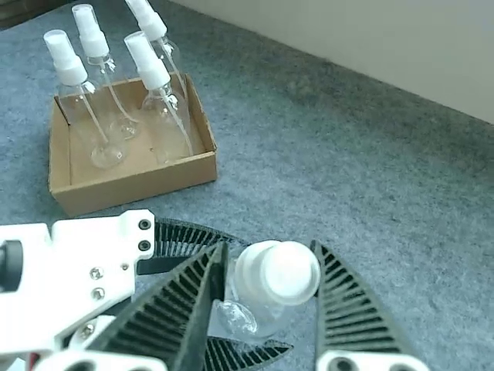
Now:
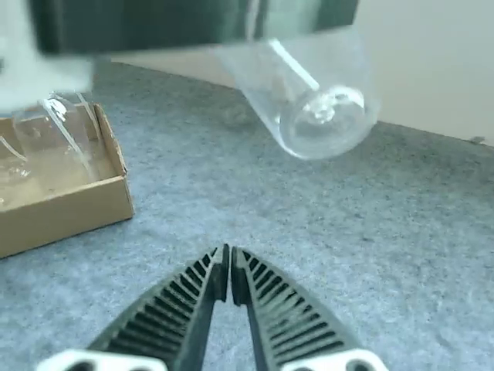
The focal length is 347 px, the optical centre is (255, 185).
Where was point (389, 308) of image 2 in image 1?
[400, 276]
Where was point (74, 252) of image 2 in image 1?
[177, 203]
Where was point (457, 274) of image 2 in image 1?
[459, 257]
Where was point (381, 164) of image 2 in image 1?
[423, 150]
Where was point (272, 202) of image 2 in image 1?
[324, 177]
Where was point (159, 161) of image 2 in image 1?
[234, 129]
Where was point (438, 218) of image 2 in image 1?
[459, 207]
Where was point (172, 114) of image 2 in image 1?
[243, 78]
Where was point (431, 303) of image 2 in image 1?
[432, 276]
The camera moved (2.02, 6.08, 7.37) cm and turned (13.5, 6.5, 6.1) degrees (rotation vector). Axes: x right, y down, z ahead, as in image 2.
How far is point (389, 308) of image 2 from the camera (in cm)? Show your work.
Same point in image 1: (400, 276)
Lens distortion: small
With the camera's turn undone = (400, 276) rotated by (-13.5, -6.5, -6.1) degrees = (380, 349)
Disparity in y = 349 - 308 = 41 px
Pixels from centre = 349 - 185 = 164 px
Depth = (focal length × move down - pixels from centre × move ahead) / disparity = (347 × 6.08 - 164 × 7.37) / 41 = (2109.76 - 1208.68) / 41 = 901.08 / 41 = 22.0 cm
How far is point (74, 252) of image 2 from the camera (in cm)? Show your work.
Same point in image 1: (177, 203)
Lens distortion: small
With the camera's turn undone = (177, 203) rotated by (-13.5, -6.5, -6.1) degrees = (137, 301)
Disparity in x = 137 - 74 = 63 px
Pixels from centre = 137 - 255 = -118 px
Depth = (focal length × move right - pixels from centre × move ahead) / disparity = (347 × 2.02 - (-118) × 7.37) / 63 = (700.94 - (-869.66)) / 63 = 1570.6 / 63 = 24.9 cm
